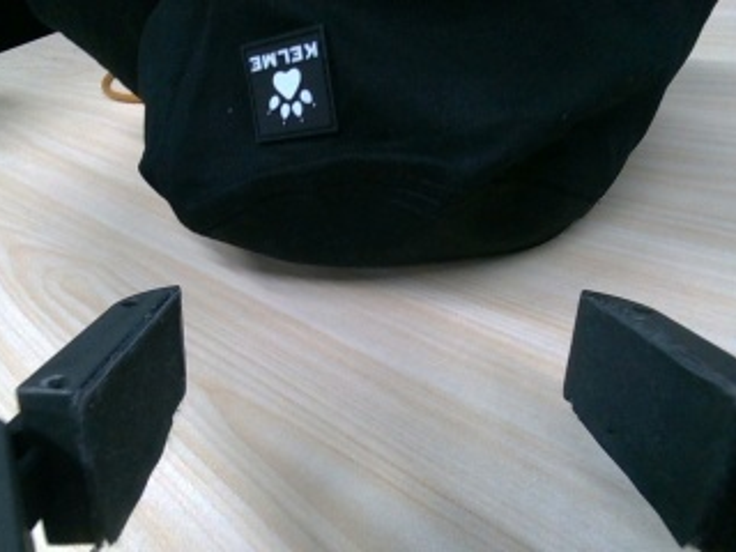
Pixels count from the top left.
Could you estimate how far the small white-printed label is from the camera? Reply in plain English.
The picture puts the small white-printed label at a depth of 15.4 cm.
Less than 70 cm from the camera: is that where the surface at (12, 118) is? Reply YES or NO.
YES
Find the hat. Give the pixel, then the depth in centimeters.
(392, 113), 15.3 cm
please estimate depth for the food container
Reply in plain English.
I can't find the food container in this picture.
